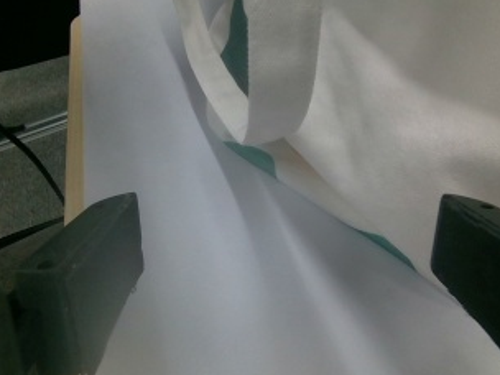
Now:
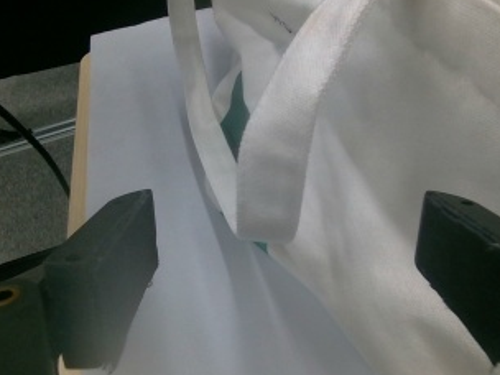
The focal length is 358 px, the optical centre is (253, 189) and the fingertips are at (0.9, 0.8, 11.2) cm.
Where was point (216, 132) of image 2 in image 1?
[215, 62]
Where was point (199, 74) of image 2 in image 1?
[195, 9]
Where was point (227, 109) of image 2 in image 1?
[227, 37]
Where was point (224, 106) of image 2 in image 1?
[222, 37]
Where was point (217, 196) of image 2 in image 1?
[222, 118]
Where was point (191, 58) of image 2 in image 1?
out of view
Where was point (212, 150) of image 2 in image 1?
[213, 78]
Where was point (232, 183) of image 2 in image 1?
[237, 104]
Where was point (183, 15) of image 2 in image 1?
out of view
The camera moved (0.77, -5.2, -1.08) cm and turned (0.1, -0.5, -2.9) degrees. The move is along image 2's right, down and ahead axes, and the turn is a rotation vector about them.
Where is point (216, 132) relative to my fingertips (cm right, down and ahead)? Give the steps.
Match in image 1: (215, 62)
Lens distortion: small
Corrected for the turn = (215, 62) rotated by (-0.1, 0.5, 2.9) degrees = (225, 61)
Shift in y = 61 - 132 = -71 px
Pixels from centre = 61 - 189 = -128 px
Depth = (focal length · move down - pixels from centre · move ahead) / shift = (358 · (-5.2) - (-128) · (-1.08)) / (-71) = (-1861.6 - 138.24) / (-71) = -1999.84 / (-71) = 28.2 cm
Right of the camera = (x - centre x) · depth / focal length = (216 - 253) · 28.2 / 358 = -2.9 cm
Down from the camera = (y - centre y) · depth / focal length = (132 - 189) · 28.2 / 358 = -4.5 cm
Offset = (right, down, depth) - fingertips = (-2.9, -4.5, 28.2) - (0.9, 0.8, 11.2) = (-3.8, -5.3, 17.0) cm
Would closing now pinch that exact spot? no
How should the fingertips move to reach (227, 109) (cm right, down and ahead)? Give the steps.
Match in image 1: (227, 37)
Lens distortion: small
Corrected for the turn = (227, 37) rotated by (-0.1, 0.5, 2.9) degrees = (238, 37)
Shift in y = 37 - 109 = -72 px
Pixels from centre = 37 - 189 = -152 px
Depth = (focal length · move down - pixels from centre · move ahead) / shift = (358 · (-5.2) - (-152) · (-1.08)) / (-72) = (-1861.6 - 164.16) / (-72) = -2025.76 / (-72) = 28.1 cm
Right of the camera = (x - centre x) · depth / focal length = (227 - 253) · 28.1 / 358 = -2.0 cm
Down from the camera = (y - centre y) · depth / focal length = (109 - 189) · 28.1 / 358 = -6.3 cm
Offset = (right, down, depth) - fingertips = (-2.0, -6.3, 28.1) - (0.9, 0.8, 11.2) = (-2.9, -7.1, 16.9) cm
Would closing now pinch that exact spot? no
